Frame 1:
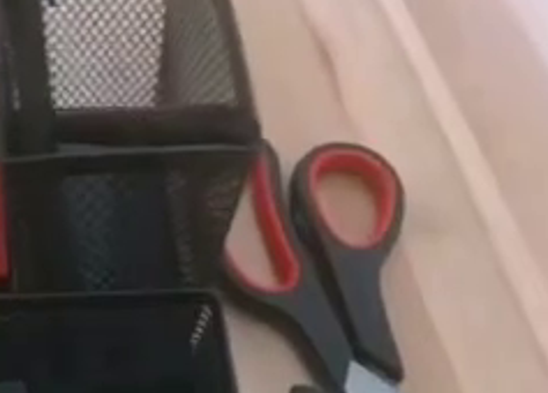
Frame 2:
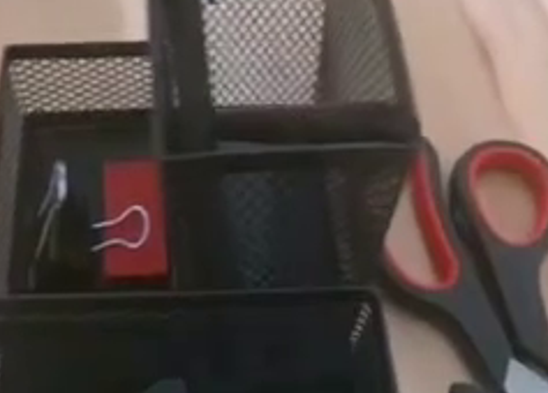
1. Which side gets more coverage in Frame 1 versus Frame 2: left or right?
right
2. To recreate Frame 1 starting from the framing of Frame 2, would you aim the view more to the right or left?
right
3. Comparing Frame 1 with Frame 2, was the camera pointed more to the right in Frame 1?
yes
